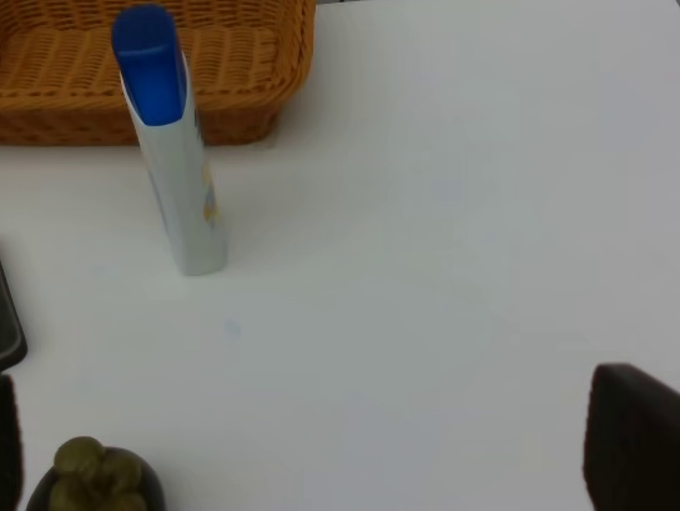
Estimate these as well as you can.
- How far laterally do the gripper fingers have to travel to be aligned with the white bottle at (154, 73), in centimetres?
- left: 5.5 centimeters
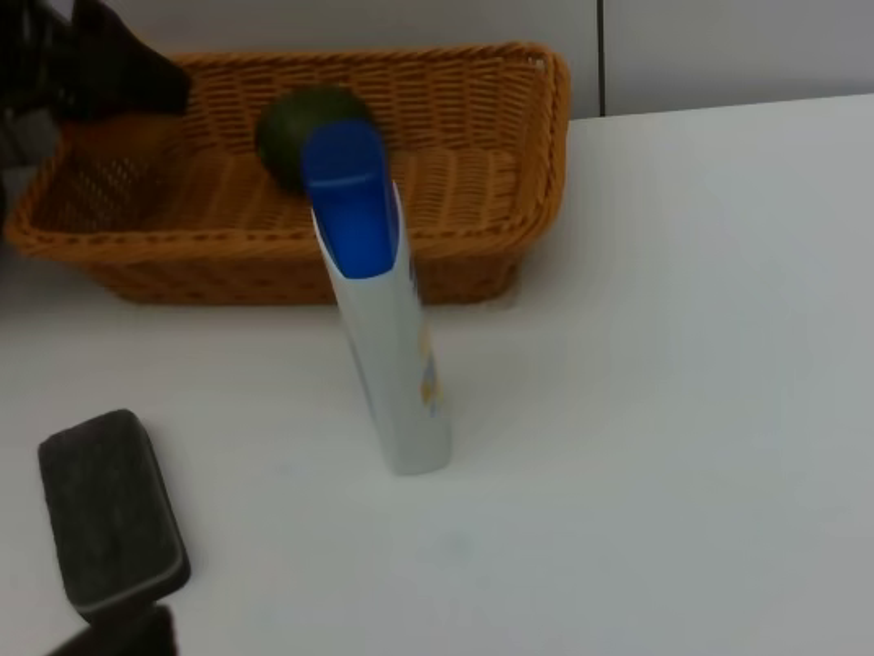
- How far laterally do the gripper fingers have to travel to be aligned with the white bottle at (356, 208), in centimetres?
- left: 5.5 centimeters
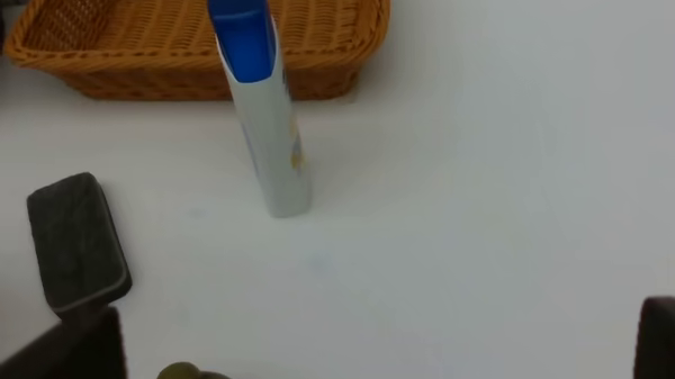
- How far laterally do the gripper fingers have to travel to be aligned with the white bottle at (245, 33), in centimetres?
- left: 5.5 centimeters
